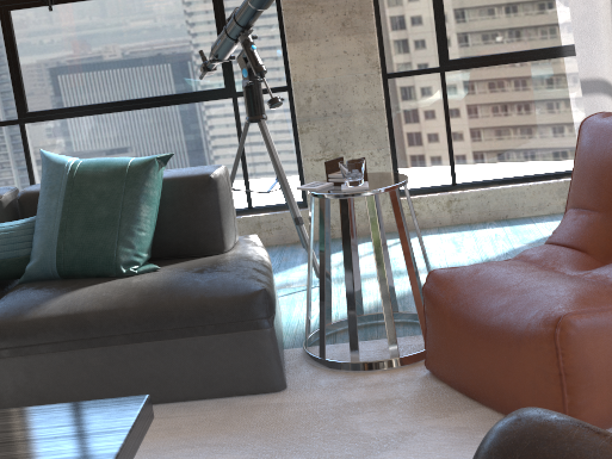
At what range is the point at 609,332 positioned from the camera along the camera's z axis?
290cm

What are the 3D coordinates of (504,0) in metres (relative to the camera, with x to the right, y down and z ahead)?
(1.01, -1.17, 5.33)

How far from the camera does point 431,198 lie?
5.52 metres

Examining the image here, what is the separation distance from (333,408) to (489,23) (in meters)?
2.72

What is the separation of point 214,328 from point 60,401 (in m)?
0.58

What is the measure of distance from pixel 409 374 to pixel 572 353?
2.60 ft

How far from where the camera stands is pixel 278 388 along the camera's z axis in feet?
11.6

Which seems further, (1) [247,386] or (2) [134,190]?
(2) [134,190]

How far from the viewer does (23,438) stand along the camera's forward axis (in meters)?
2.62

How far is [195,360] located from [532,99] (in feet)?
8.81

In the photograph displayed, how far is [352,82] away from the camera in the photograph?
17.7 ft

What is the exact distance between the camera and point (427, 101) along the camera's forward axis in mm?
5475

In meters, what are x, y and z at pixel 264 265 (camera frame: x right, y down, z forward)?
(-0.15, 0.13, 3.90)

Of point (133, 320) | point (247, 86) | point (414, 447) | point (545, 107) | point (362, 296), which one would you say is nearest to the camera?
point (414, 447)

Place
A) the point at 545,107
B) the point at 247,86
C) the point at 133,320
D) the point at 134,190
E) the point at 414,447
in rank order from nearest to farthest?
the point at 414,447 < the point at 133,320 < the point at 134,190 < the point at 247,86 < the point at 545,107

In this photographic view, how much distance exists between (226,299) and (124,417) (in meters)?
0.91

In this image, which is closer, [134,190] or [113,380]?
[113,380]

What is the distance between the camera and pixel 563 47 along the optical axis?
17.6ft

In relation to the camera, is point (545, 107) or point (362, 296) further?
point (545, 107)

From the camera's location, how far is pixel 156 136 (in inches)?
221

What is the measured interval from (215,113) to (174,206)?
1.66 m

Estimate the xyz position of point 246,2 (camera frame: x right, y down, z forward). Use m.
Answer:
(-0.26, -1.00, 4.63)

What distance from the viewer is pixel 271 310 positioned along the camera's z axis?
3.54 metres
